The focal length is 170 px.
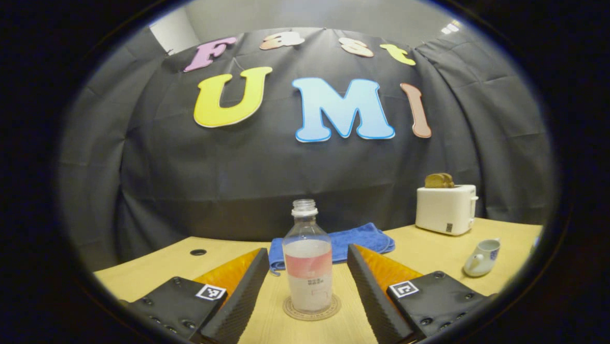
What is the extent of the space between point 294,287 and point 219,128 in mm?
629

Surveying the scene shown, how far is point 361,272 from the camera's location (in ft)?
0.299

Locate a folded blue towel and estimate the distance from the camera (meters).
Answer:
(354, 239), 0.456 meters

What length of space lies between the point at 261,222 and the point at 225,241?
18.6 cm

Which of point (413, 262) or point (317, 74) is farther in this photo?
point (317, 74)

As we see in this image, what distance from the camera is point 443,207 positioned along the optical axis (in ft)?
1.267

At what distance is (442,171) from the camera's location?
1.918 ft

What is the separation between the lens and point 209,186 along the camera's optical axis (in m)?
0.543

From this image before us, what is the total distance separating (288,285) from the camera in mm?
271

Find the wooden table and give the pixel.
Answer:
(437, 247)

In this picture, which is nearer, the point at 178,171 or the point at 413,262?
the point at 413,262

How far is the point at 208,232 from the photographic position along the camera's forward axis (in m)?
0.539

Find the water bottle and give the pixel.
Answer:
(307, 270)

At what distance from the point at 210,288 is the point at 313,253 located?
0.426 ft

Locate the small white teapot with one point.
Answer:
(481,257)

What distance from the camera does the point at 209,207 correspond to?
21.28 inches

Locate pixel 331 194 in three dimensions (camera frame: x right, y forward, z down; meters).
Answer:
(0.089, 0.553, 0.085)

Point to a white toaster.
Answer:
(445, 209)

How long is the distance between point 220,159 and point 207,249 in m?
0.375

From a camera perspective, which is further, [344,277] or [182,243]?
[182,243]

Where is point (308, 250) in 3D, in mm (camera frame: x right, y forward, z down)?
(4, 170, 102)

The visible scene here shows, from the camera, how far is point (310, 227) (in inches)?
7.60

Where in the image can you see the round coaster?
(313,315)
